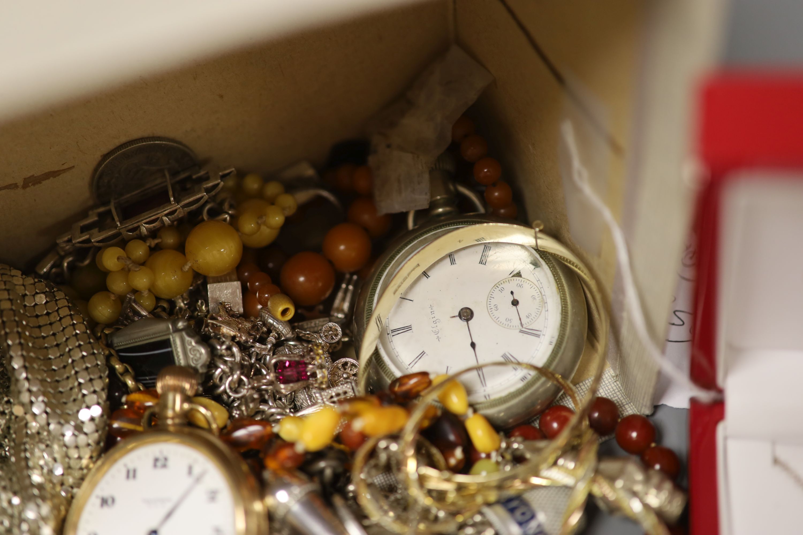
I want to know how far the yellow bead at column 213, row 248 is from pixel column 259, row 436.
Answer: About 5.5 cm
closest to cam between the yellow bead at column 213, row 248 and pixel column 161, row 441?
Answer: Pixel column 161, row 441
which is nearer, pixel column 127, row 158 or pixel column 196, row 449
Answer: Pixel column 196, row 449
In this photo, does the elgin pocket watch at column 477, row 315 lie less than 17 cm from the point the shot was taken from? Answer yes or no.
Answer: No
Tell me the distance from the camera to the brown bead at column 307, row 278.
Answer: About 24.9 cm
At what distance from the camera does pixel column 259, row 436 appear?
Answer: About 20.9 cm
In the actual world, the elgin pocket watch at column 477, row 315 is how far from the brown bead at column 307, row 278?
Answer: About 5.0 cm
